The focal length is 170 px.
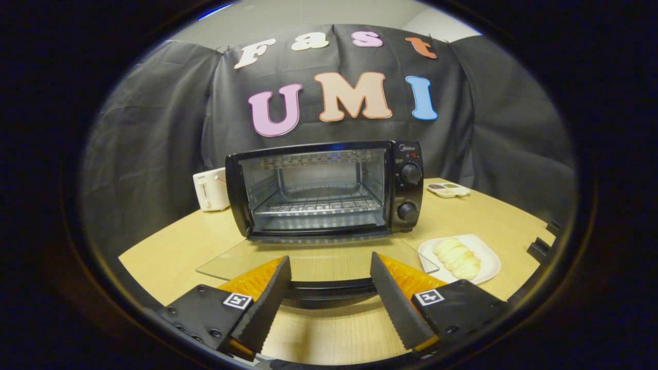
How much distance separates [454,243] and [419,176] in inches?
6.04

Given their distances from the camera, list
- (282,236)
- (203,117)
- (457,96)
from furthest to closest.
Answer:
(203,117)
(457,96)
(282,236)

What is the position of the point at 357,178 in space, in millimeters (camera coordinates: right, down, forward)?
(76, -48, 524)

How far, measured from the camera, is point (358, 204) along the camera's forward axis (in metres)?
0.371

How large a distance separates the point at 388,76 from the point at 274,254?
973 millimetres

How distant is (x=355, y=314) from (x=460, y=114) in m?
1.121

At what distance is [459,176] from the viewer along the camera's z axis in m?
0.802

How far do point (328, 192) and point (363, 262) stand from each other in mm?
288

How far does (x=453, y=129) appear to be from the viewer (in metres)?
0.706

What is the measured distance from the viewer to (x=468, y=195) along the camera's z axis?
0.505 m

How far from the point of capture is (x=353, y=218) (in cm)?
35.2

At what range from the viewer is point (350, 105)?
691 mm

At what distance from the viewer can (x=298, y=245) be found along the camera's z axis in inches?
13.13

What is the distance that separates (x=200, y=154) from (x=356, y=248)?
106.0cm

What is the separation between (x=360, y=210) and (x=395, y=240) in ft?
0.343

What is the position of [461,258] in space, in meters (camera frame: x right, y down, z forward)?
(0.197, 0.119, 0.182)

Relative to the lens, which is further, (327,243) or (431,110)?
(431,110)

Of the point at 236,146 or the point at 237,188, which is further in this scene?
the point at 236,146

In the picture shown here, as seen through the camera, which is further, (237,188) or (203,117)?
(203,117)

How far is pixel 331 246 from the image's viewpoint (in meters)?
0.326

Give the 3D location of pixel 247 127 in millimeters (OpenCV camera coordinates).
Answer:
(-461, -398, 758)

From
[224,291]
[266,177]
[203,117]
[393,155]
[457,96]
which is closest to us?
[224,291]

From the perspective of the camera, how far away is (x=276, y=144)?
2.562ft
